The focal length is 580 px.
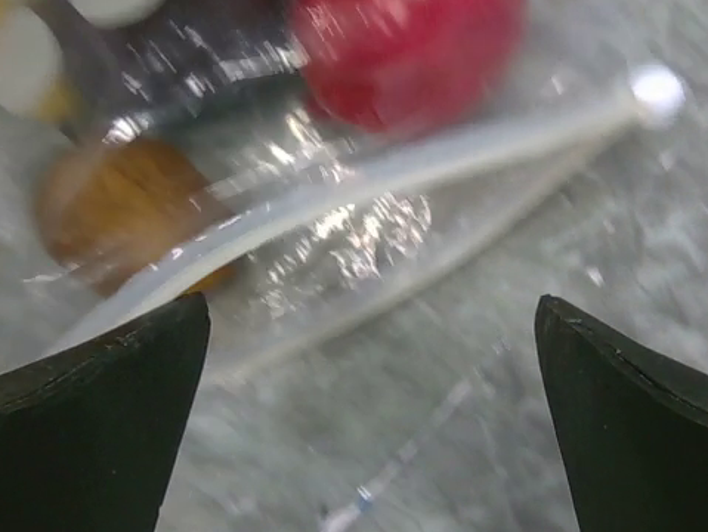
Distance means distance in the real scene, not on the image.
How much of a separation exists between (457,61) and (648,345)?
0.436 feet

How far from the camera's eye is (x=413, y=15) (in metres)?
0.167

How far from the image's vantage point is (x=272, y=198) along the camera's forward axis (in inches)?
8.87

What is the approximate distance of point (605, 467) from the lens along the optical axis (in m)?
0.103

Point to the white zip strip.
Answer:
[395, 170]

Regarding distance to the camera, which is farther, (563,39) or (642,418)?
(563,39)

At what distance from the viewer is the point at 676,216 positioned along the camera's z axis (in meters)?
0.222

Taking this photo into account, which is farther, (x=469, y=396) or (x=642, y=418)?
(x=469, y=396)

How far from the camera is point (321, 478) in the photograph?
0.224m

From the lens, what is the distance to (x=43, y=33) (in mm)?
163

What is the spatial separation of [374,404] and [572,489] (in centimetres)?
10.9

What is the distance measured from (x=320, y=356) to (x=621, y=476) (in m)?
0.143

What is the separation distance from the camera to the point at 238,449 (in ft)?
0.742

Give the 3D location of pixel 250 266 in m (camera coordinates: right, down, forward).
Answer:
(-0.040, 0.000, 0.229)

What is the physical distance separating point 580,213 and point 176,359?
0.163m

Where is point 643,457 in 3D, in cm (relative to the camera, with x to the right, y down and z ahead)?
(4.4, 2.9, 8.6)

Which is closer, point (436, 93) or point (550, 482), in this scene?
point (436, 93)

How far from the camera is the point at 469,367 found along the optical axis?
0.224m
